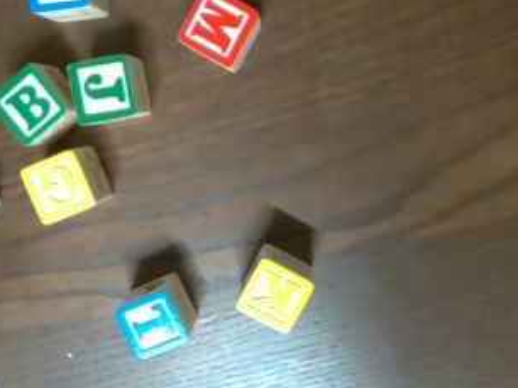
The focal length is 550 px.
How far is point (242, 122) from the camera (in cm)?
29.5
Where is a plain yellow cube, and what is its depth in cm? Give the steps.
Location: (66, 183)
Edge pixels: (31, 198), (102, 169)
Span in pixels = sqrt((102 - 31)^2 + (198 - 169)^2) = 77 px
True span: about 3.8 cm
Depth = focal length * true span / span in pixels = 550 * 3.8 / 77 = 27.1 cm
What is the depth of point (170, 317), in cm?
28.0
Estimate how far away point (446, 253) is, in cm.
29.9
